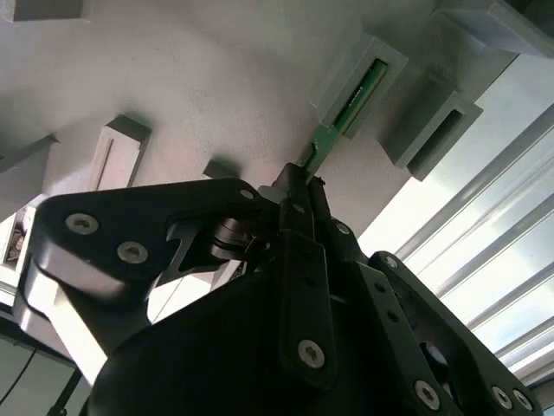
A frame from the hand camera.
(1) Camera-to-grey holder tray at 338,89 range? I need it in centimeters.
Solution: I'd estimate 13.1 cm.
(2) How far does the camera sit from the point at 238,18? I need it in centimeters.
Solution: Roughly 13.5 cm from the viewpoint.
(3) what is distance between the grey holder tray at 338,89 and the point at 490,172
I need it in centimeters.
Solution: My estimate is 9.7 cm.
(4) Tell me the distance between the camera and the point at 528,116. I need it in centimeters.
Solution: Roughly 15.6 cm.
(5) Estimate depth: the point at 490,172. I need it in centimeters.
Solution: Roughly 17.1 cm from the viewpoint.
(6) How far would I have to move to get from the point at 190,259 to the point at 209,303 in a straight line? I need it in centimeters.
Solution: 3.5 cm
